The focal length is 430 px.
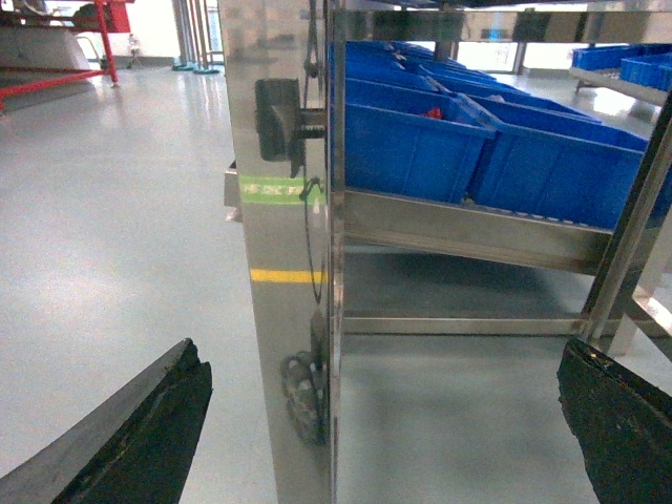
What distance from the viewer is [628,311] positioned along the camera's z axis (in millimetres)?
787

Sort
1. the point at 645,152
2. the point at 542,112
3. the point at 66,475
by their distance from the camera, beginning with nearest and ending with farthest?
the point at 66,475 < the point at 645,152 < the point at 542,112

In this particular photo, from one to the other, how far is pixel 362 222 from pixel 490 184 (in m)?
0.276

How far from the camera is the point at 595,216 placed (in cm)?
91.0

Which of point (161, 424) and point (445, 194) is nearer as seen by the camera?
point (161, 424)

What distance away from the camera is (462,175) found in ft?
2.788

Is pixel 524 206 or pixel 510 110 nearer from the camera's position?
pixel 524 206

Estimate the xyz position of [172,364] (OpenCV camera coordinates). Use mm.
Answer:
(-35, 21, 86)

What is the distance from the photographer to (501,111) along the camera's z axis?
110.9 cm

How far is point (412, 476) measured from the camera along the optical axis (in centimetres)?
67.9

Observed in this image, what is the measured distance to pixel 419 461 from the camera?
70.2 cm

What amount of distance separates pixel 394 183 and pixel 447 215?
4.93 inches

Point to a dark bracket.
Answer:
(278, 117)

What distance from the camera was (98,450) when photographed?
66 millimetres

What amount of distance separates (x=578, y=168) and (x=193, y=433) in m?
0.937

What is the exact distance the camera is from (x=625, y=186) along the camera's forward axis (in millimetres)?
864

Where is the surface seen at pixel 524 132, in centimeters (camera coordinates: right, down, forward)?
(34.3, -24.7, 80.1)
